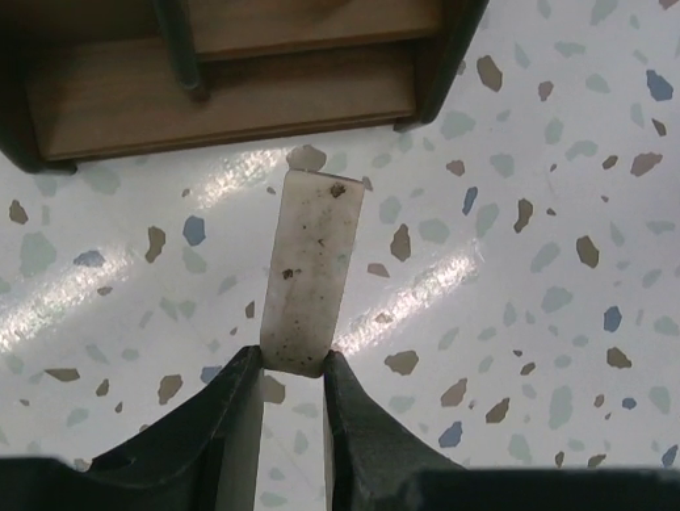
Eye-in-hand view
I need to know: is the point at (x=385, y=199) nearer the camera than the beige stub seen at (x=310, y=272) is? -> No
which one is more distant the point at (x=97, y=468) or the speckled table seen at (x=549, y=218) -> The speckled table seen at (x=549, y=218)
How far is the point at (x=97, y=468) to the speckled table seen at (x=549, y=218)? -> ~28.8 centimetres
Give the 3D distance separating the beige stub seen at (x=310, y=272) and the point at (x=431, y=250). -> ~17.3 centimetres
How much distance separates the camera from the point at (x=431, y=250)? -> ~29.5 centimetres
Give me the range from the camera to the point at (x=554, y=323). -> ~31.1 centimetres
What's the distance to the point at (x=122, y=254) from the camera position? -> ~26.9 centimetres
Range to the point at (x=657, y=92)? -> ~30.6 centimetres
